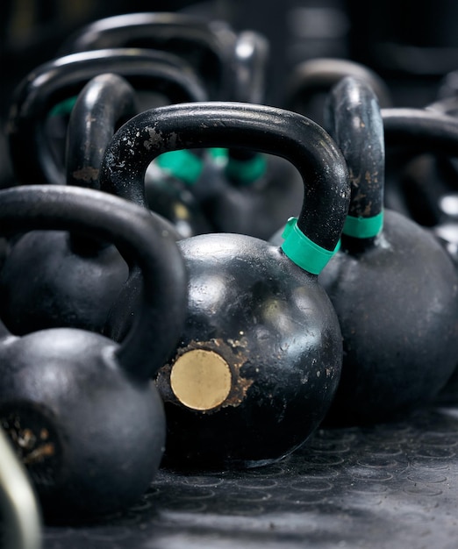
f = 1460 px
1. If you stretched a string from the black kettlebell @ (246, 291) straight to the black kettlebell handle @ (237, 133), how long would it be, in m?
0.120 m
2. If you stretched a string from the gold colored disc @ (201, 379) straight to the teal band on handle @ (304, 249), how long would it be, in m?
0.132 m
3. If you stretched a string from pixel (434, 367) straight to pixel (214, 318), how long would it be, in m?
0.254 m
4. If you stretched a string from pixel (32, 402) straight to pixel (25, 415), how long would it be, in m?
0.010 m
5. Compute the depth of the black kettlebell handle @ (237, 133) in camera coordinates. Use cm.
110.2 cm
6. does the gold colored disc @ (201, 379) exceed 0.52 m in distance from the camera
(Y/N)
Y
